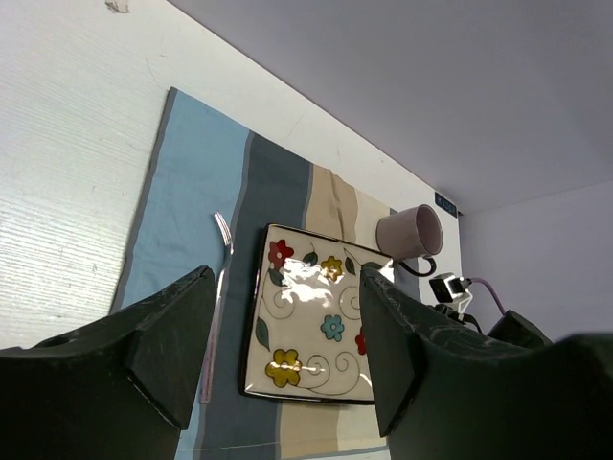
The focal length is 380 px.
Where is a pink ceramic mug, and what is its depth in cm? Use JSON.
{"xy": [409, 234], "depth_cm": 62.6}
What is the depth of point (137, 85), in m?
0.42
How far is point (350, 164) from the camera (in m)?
0.67
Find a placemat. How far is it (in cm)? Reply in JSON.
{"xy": [212, 165], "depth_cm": 46.6}
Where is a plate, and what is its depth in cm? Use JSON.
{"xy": [305, 340], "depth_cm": 50.1}
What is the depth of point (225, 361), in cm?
42.8
